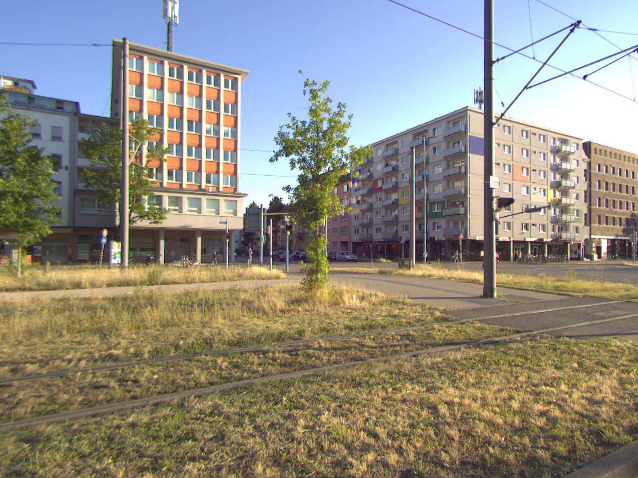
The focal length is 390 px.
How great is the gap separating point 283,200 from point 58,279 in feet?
33.9

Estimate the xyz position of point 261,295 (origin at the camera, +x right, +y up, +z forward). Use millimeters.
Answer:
(-1526, -1465, 10589)

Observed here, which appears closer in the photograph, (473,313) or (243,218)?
(473,313)

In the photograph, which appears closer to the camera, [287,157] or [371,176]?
[287,157]

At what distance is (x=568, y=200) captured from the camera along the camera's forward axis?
64.7 m

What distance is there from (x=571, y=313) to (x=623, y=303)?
2.83 metres

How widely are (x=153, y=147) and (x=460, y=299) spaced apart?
34.7 metres

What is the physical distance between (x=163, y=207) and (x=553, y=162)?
6084 centimetres

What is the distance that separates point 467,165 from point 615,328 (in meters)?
51.4

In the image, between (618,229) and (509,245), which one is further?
(618,229)

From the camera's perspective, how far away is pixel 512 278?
15451mm

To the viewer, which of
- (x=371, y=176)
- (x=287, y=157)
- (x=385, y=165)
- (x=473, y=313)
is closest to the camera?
(x=473, y=313)

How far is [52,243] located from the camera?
45.2m

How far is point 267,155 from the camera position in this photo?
9859mm

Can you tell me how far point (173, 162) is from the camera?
1766 inches

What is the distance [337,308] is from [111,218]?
151 ft

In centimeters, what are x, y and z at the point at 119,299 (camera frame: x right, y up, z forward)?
(-554, -162, 1109)

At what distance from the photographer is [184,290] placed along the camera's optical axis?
1229cm

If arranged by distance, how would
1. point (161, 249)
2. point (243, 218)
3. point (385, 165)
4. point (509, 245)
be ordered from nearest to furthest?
point (243, 218) < point (161, 249) < point (509, 245) < point (385, 165)

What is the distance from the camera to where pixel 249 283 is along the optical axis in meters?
13.8

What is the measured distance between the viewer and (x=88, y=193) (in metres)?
46.5

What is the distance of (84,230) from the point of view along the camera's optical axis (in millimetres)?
46379

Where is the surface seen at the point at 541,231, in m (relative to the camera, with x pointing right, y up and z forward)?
(36.24, 1.20, 62.59)
